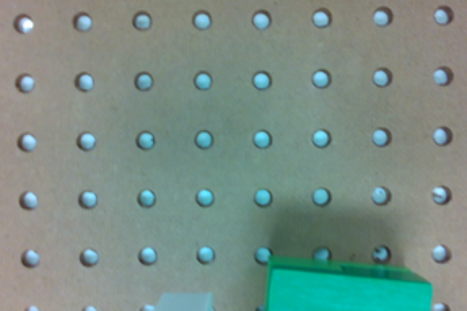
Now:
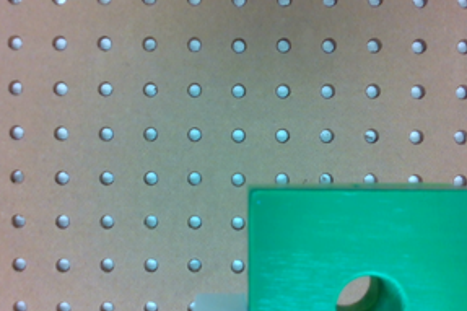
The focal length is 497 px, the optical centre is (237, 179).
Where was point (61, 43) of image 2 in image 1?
[26, 82]
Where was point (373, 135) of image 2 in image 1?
[443, 194]
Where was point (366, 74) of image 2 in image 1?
[434, 113]
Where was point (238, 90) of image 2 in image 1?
[261, 138]
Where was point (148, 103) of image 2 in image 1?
[143, 158]
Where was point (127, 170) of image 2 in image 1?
[117, 247]
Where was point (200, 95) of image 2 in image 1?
[212, 146]
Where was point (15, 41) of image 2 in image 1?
out of view
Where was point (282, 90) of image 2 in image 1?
[320, 137]
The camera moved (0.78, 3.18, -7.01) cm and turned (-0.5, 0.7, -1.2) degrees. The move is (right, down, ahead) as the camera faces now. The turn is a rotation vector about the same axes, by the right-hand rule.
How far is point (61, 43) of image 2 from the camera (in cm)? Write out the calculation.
In image 1: (26, 82)
Lens distortion: small
Corrected for the turn = (26, 82) rotated by (0.5, -0.7, 1.2) degrees = (21, 72)
Shift in x = 21 - 61 = -40 px
Pixels from centre = 21 - 237 = -216 px
Depth = (focal length · move right - pixels from centre · move ahead) / shift = (497 · 0.78 - (-216) · (-7.01)) / (-40) = (387.66 - 1514.16) / (-40) = -1126.5 / (-40) = 28.2 cm
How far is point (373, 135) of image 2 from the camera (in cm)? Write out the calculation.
In image 1: (443, 194)
Lens distortion: small
Corrected for the turn = (443, 194) rotated by (0.5, -0.7, 1.2) degrees = (436, 194)
Shift in x = 436 - 373 = 63 px
Pixels from centre = 436 - 237 = 199 px
Depth = (focal length · move right - pixels from centre · move ahead) / shift = (497 · 0.78 - 199 · (-7.01)) / 63 = (387.66 - (-1394.99)) / 63 = 1782.65 / 63 = 28.3 cm
